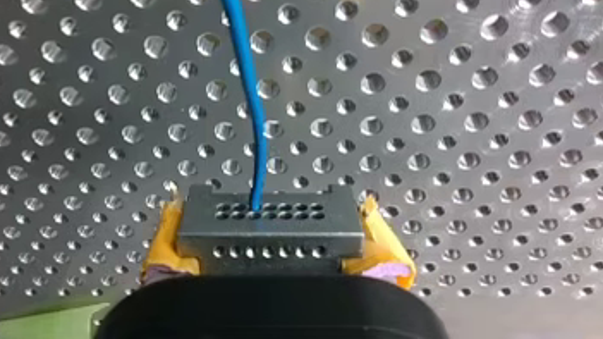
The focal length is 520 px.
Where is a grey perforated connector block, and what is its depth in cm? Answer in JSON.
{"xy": [292, 238], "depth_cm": 11.2}
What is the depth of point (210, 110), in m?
0.210
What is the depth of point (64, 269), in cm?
28.5
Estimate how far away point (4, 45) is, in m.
0.198
